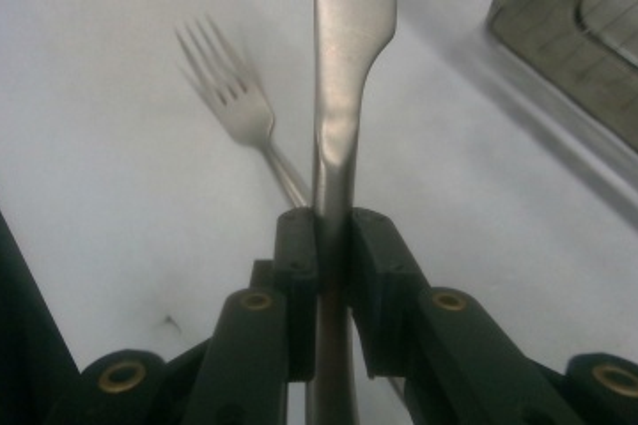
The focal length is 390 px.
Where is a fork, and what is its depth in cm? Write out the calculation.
Location: (225, 84)
Endpoints: (227, 128), (265, 99)
Apparent span = √((265 − 227)² + (128 − 99)²) = 48 px
Real span ≈ 2.4 cm
Depth = focal length × real span ÷ apparent span = 390 × 2.4 ÷ 48 = 19.5 cm
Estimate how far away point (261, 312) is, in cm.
6.3
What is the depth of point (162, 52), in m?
0.208
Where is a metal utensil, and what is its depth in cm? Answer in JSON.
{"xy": [357, 22], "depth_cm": 8.3}
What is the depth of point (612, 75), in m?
0.140
